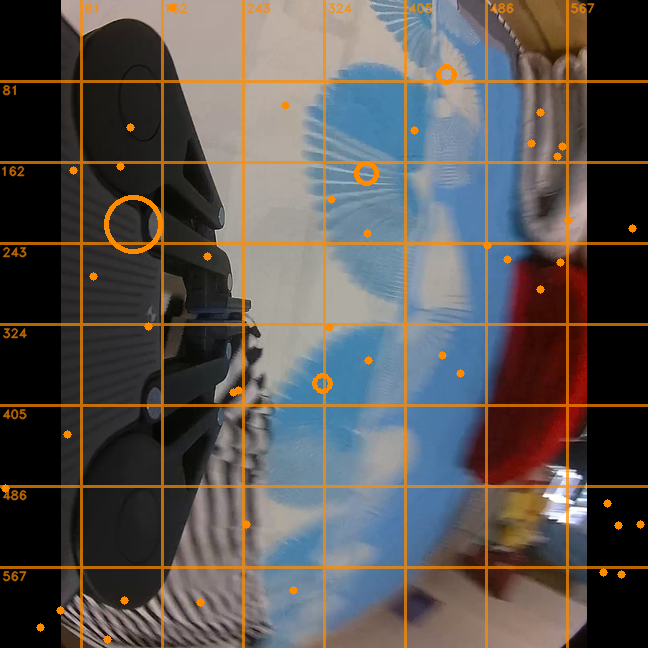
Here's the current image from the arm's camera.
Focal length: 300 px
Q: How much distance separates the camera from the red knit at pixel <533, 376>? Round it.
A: 51 cm
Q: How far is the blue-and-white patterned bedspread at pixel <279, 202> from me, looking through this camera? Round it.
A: 21 cm
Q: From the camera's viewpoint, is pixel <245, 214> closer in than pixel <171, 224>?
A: No
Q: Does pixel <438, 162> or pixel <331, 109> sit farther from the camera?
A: Pixel <438, 162>
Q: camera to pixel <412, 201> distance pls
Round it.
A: 30 cm
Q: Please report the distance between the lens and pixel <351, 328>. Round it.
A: 29 cm
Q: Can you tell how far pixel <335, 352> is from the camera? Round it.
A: 29 cm
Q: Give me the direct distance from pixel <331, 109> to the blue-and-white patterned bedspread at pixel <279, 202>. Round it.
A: 10 cm
